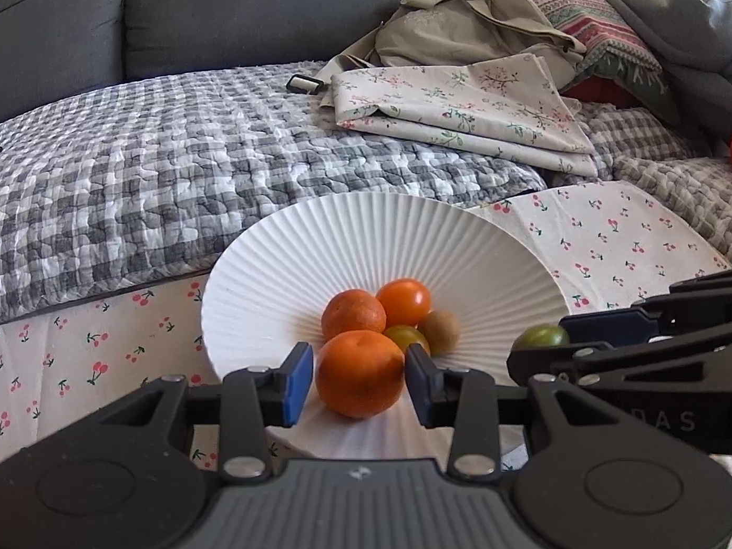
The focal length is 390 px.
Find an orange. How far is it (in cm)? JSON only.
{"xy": [359, 379], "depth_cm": 14.8}
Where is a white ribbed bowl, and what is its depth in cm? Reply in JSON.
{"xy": [272, 284], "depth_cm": 24.0}
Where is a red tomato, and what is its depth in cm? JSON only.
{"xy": [406, 301], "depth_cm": 23.0}
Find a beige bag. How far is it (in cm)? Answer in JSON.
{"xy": [482, 16], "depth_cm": 54.8}
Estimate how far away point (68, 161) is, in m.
0.290
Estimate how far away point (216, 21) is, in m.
0.593
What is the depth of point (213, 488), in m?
0.055
